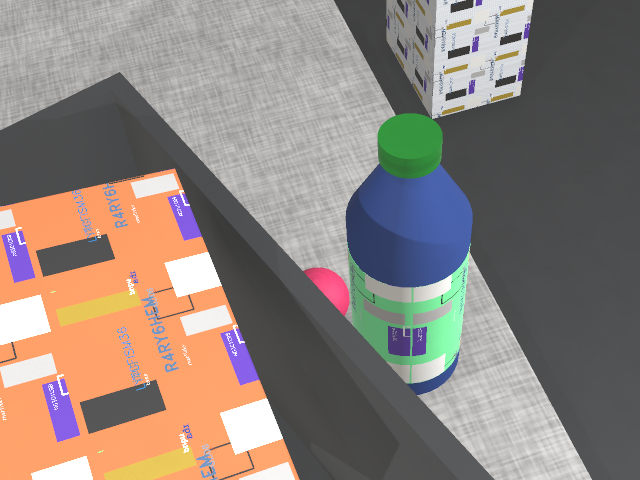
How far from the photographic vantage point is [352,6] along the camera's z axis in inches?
83.02

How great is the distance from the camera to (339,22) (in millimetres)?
770

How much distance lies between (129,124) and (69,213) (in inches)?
4.52

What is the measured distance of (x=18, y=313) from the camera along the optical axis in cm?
35.0

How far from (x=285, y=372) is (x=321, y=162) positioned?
0.771ft

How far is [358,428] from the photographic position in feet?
1.33

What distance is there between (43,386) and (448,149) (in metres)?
1.53

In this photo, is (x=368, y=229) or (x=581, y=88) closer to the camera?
(x=368, y=229)

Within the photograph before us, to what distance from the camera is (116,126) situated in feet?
1.62

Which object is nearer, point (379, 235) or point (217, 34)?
point (379, 235)

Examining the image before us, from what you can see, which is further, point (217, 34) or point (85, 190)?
point (217, 34)

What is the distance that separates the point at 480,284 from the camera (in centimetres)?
58.9

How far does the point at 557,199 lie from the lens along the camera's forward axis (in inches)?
66.88

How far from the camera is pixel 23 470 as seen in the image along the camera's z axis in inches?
12.47

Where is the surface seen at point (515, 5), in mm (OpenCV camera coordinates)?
(366, -439, 1689)

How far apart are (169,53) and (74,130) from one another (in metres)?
0.30

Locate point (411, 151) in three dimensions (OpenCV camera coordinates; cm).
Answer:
(4.2, -4.0, 41.0)
